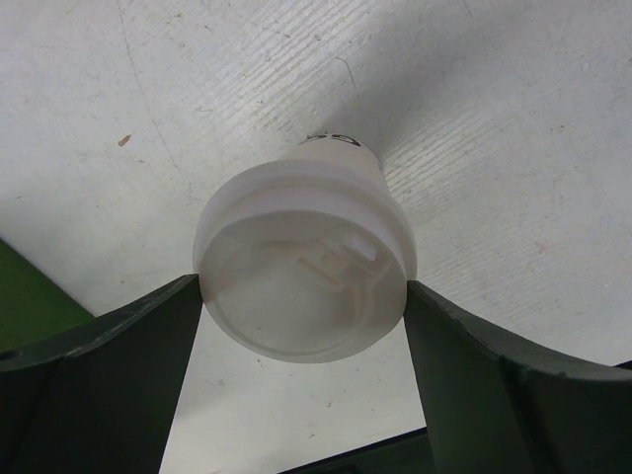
- Set the gripper width for the round whitish lid: how wide is it?
A. 8.3cm
B. 2.6cm
C. 4.7cm
D. 14.8cm
- A.
